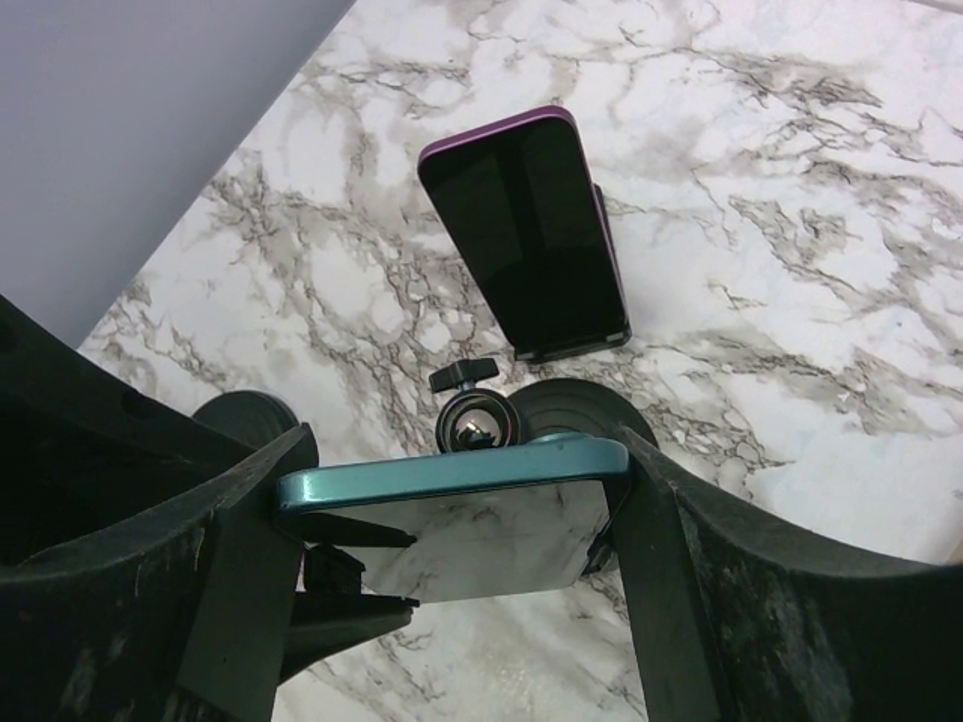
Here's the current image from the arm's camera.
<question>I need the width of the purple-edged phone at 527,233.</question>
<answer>7.3 cm</answer>
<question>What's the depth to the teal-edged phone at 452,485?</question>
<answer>10.6 cm</answer>
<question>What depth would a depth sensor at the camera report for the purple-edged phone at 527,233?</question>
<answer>28.5 cm</answer>
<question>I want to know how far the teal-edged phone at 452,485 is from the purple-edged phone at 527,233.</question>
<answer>20.0 cm</answer>
